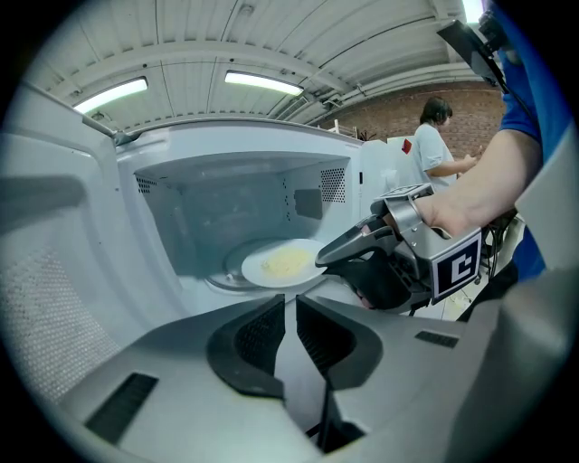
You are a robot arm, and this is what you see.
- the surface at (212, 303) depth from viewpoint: 6.6 in
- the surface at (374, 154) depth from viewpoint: 8.0 in
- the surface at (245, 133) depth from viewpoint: 4.4 in
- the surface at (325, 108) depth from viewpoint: 89.5 in
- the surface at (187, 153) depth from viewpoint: 3.6 in
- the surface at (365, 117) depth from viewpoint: 76.0 in
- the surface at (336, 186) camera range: 9.7 in
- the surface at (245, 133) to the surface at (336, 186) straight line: 7.4 in
